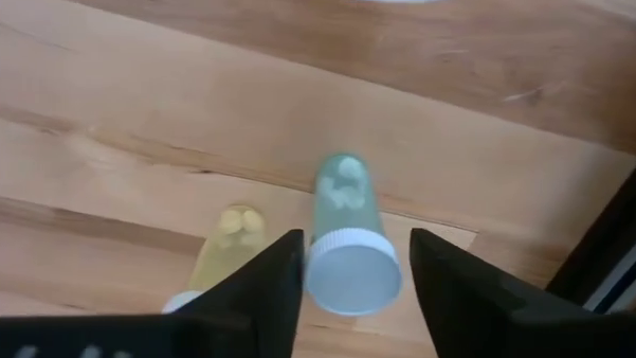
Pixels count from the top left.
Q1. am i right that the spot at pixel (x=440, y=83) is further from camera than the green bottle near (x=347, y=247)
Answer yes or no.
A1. yes

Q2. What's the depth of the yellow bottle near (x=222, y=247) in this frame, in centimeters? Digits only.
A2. 13.9

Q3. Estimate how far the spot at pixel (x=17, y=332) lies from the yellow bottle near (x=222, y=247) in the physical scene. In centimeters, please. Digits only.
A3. 10.4

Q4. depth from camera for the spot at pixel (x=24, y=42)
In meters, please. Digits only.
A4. 0.124

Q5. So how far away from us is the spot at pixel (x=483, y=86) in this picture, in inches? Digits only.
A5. 4.9

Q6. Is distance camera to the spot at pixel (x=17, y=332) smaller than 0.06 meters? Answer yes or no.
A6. yes

